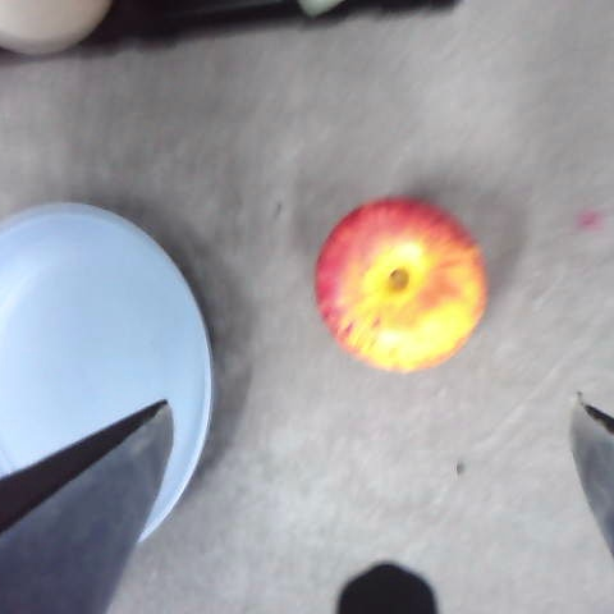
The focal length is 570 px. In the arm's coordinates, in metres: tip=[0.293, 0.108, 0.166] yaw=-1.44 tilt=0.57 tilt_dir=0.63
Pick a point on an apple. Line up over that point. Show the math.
Apple: pixel (399, 284)
Spot straight below the gripper: (469, 395)
Offset right in the picture: about -0.019 m
Offset up in the picture: about 0.046 m
Picture right, in the arm's axes = (cos(yaw), sin(yaw)) = (cos(-1.44), sin(-1.44)) = (0.130, -0.991)
Picture up, in the arm's axes = (-sin(yaw), cos(yaw)) = (0.991, 0.130)
Move = offset right * picture right + offset up * picture up = -0.019 * (0.130, -0.991) + 0.046 * (0.991, 0.130) = (0.043, 0.025) m
Target = tip + move = (0.293, 0.108) + (0.043, 0.025) = (0.336, 0.133) m
Length of the move = sqrt(0.043^2 + 0.025^2) = 0.050 m
Lined up before the move (within 0.02 m)? 0.050 >= 0.02, so no
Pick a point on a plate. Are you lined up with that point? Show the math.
Plate: pixel (74, 346)
Spot straight below the gripper: (469, 395)
Offset right in the picture: about -0.239 m
Offset up in the picture: about 0.023 m
Picture right, in the arm's axes = (cos(yaw), sin(yaw)) = (cos(-1.44), sin(-1.44)) = (0.130, -0.991)
Picture up, in the arm's axes = (-sin(yaw), cos(yaw)) = (0.991, 0.130)
Move = offset right * picture right + offset up * picture up = -0.239 * (0.130, -0.991) + 0.023 * (0.991, 0.130) = (-0.008, 0.240) m
Target = tip + move = (0.293, 0.108) + (-0.008, 0.240) = (0.285, 0.348) m
Length of the move = sqrt((-0.008)^2 + 0.240^2) = 0.240 m
Lined up (within 0.02 m)? 0.240 >= 0.02, so no
